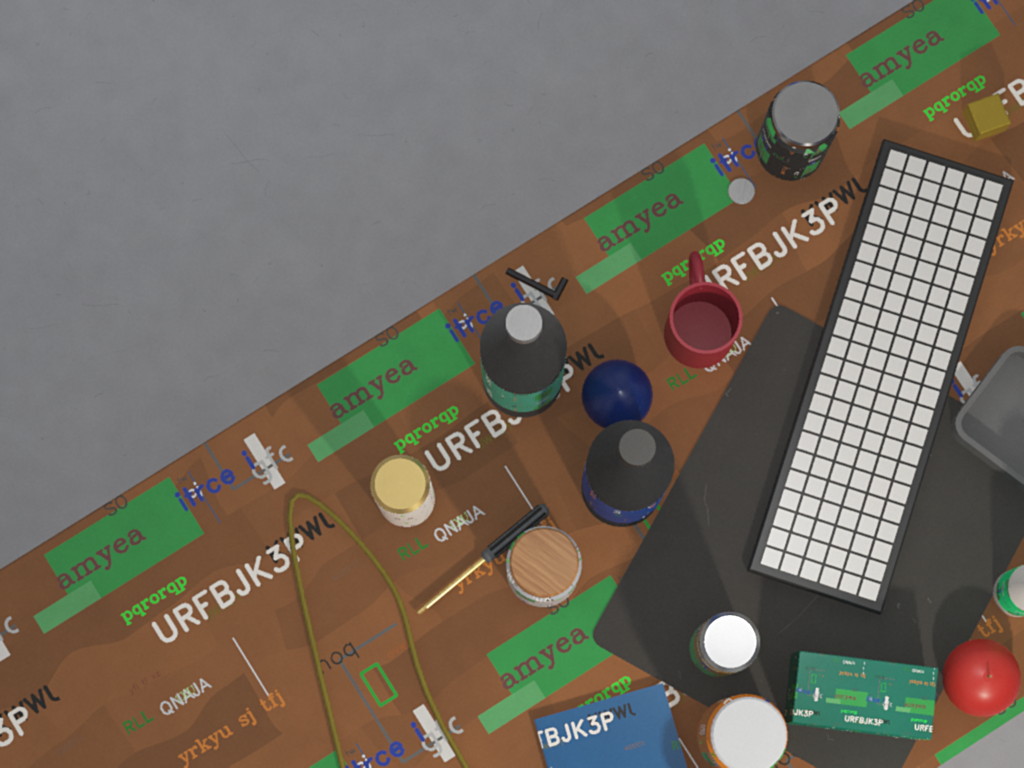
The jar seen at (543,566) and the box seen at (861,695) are 0.31 meters apart.
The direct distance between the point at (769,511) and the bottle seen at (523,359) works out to 0.33 meters.
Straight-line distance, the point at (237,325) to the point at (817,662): 1.01 meters.
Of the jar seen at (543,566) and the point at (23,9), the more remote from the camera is the point at (23,9).
